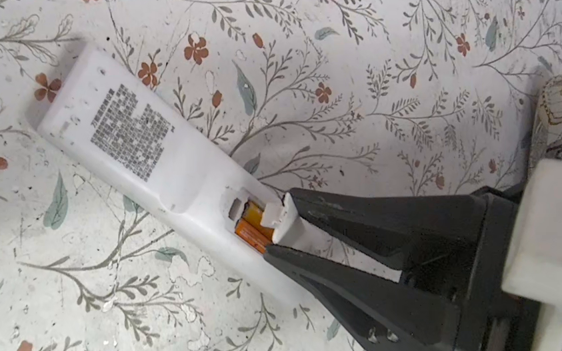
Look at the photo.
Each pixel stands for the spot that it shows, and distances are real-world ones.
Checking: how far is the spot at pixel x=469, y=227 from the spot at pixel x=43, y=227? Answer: about 18.9 centimetres
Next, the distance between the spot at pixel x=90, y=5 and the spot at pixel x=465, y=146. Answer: about 34.4 centimetres
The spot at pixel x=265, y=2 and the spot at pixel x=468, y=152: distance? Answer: about 23.9 centimetres
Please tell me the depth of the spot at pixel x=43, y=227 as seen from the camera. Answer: about 19.1 centimetres
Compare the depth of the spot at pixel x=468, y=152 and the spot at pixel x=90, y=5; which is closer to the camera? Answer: the spot at pixel x=90, y=5
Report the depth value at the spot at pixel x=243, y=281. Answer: about 27.5 centimetres
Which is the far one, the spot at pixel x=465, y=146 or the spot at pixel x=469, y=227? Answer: the spot at pixel x=465, y=146
